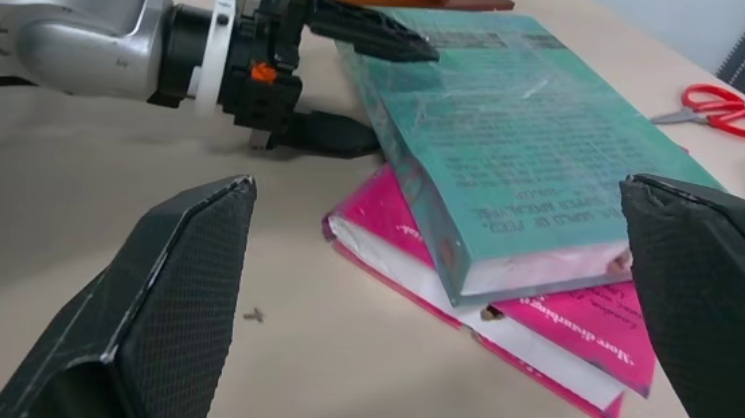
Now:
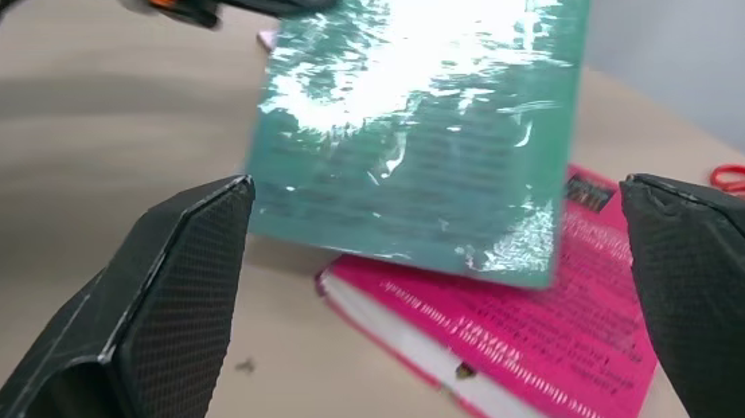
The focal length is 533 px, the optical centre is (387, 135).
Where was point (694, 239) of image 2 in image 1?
on the gripper
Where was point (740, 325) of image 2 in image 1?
on the gripper
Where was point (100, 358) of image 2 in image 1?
on the gripper
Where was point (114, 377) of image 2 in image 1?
on the gripper
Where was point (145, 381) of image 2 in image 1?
on the gripper
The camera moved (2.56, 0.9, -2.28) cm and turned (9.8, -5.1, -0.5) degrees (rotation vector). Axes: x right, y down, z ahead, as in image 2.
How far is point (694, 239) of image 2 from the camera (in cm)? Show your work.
Same point in image 1: it moves with the camera, so can't triangulate
Depth by eye ~ 7.6 cm
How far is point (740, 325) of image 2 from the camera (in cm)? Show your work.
Same point in image 1: it moves with the camera, so can't triangulate
Depth by eye ~ 6.6 cm
